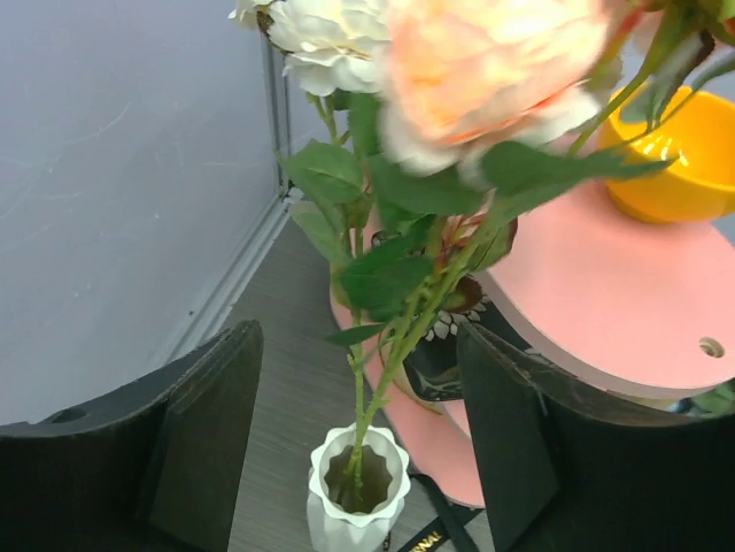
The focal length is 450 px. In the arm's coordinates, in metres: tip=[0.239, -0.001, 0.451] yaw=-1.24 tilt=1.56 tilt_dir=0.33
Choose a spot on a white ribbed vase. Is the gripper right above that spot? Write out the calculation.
White ribbed vase: at (338, 531)
Going straight down, the gripper lands at: (329, 491)
Error right in the picture: about 0.009 m
Error up in the picture: about -0.018 m
Picture right, in the arm's axes = (cos(yaw), sin(yaw)) = (cos(-1.24), sin(-1.24)) = (0.325, -0.946)
Picture up, in the arm's axes = (-sin(yaw), cos(yaw)) = (0.946, 0.325)
Move = error right * picture right + error up * picture up = 0.009 * (0.325, -0.946) + (-0.018) * (0.946, 0.325) = (-0.014, -0.014) m
Target = tip + move = (0.239, -0.001) + (-0.014, -0.014) = (0.225, -0.015) m
Length of the move = sqrt((-0.014)^2 + (-0.014)^2) = 0.01980 m
Lined up (within 0.02 m)? 0.01980 < 0.02, so yes
